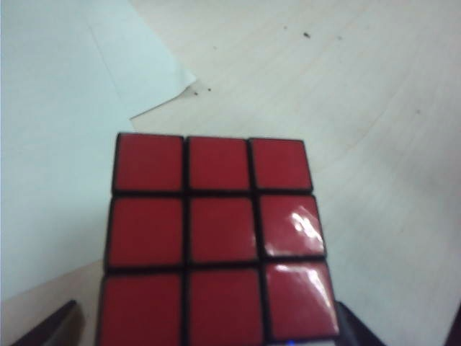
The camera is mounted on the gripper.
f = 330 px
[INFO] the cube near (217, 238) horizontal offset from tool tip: right 4 mm
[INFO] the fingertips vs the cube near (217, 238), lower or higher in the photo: lower
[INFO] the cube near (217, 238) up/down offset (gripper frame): up 24 mm
